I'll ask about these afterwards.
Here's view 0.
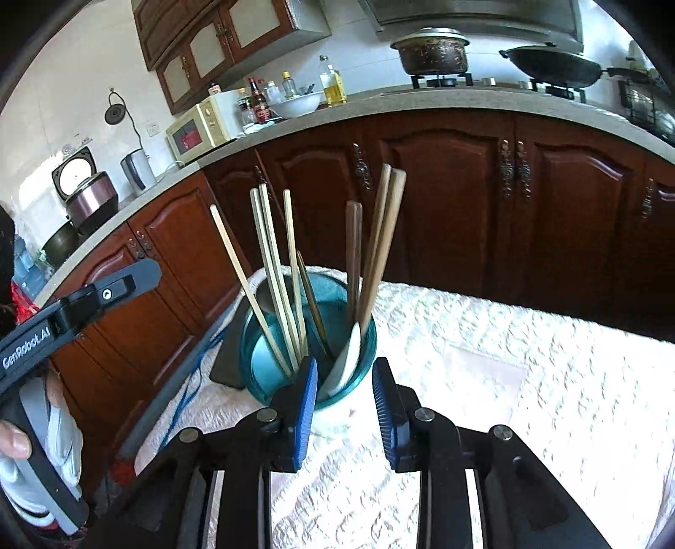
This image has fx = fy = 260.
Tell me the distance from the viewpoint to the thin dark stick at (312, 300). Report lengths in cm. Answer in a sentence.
The thin dark stick at (312, 300) sits 24 cm from the camera.
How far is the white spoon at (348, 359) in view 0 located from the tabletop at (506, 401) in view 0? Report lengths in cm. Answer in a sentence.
A straight line from the white spoon at (348, 359) in view 0 to the tabletop at (506, 401) in view 0 would be 18 cm long.
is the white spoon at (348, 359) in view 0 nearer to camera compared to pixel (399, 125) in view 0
yes
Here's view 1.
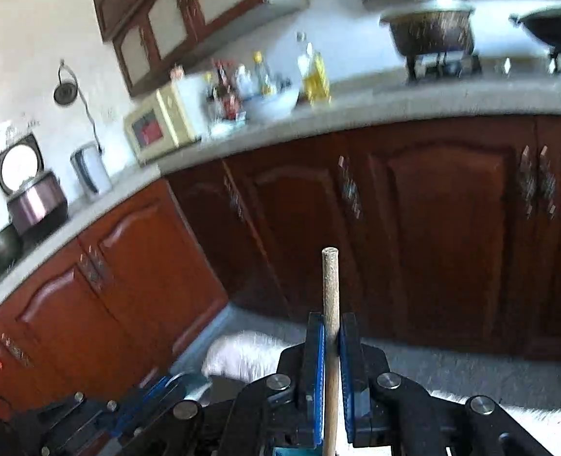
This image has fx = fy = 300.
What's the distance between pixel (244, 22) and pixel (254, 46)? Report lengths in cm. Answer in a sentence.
distance from pixel (244, 22) to pixel (254, 46) is roughly 23 cm
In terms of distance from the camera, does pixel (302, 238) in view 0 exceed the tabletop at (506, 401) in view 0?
yes
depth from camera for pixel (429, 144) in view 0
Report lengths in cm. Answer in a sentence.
The depth of pixel (429, 144) in view 0 is 53 cm.
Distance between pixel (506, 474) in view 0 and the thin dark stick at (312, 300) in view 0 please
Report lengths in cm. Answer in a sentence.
From pixel (506, 474) in view 0 to the thin dark stick at (312, 300) in view 0 it is 21 cm.
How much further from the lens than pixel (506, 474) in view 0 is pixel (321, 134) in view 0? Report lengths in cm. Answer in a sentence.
The difference in camera distance, pixel (321, 134) in view 0 minus pixel (506, 474) in view 0, is 58 cm.
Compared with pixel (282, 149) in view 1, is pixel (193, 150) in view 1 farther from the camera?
yes
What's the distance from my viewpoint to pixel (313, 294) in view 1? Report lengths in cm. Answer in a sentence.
From the lens, pixel (313, 294) in view 1 is about 98 cm away.
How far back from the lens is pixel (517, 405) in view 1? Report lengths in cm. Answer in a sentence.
Looking through the camera, pixel (517, 405) in view 1 is about 50 cm away.
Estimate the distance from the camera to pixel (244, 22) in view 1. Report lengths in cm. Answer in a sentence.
The distance from the camera to pixel (244, 22) in view 1 comes out to 94 cm.
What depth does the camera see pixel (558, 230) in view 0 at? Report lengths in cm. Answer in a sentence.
In camera coordinates, pixel (558, 230) in view 0 has a depth of 49 cm.
